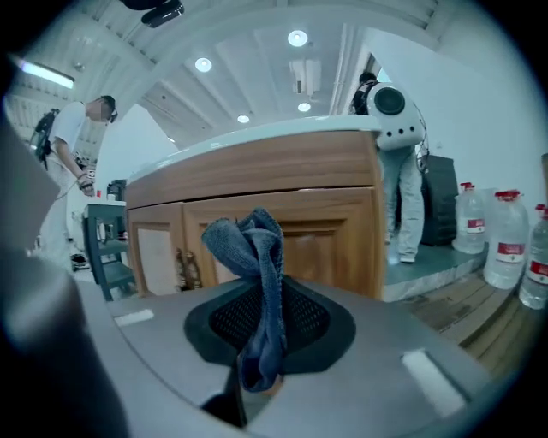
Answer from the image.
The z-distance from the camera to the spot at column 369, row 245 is 12.9 centimeters.
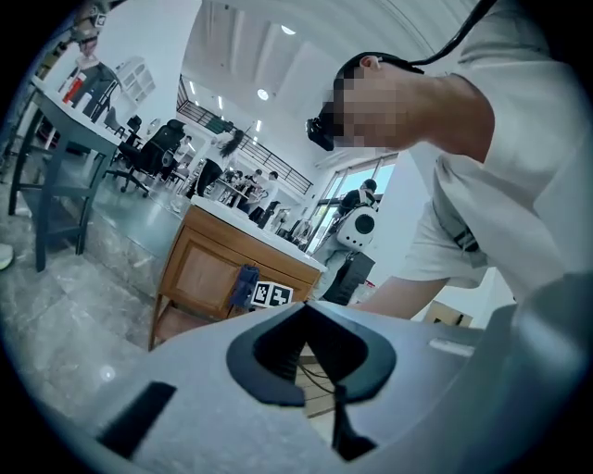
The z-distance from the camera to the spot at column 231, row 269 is 46.8 centimeters.
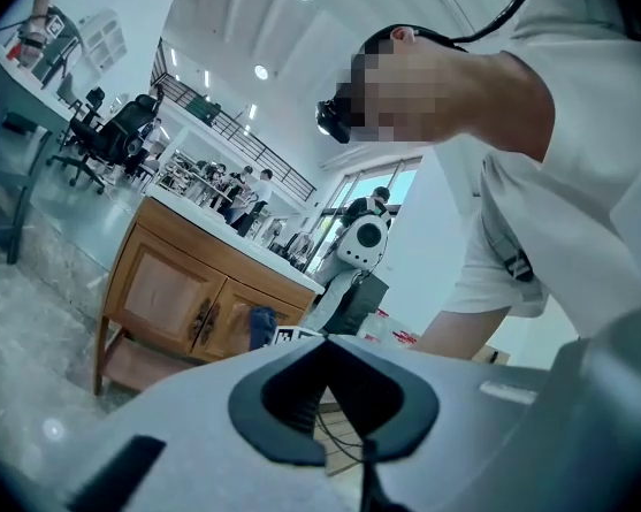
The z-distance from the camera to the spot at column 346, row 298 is 201.4 centimeters.
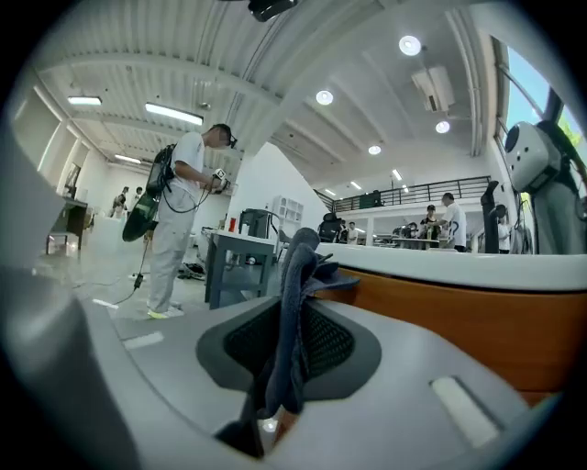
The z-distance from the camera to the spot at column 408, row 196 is 493.0 centimeters.
